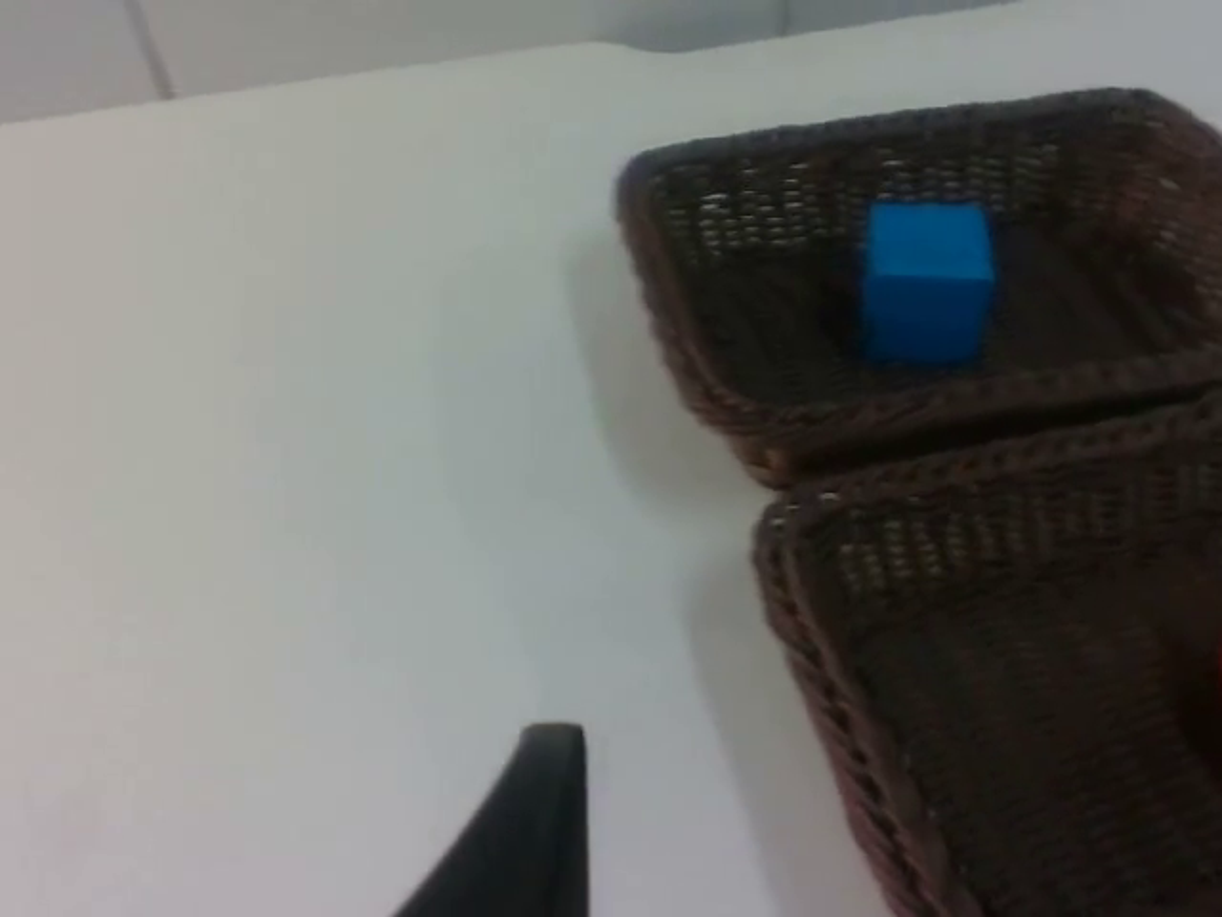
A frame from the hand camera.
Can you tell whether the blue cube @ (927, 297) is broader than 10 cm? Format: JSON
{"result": false}
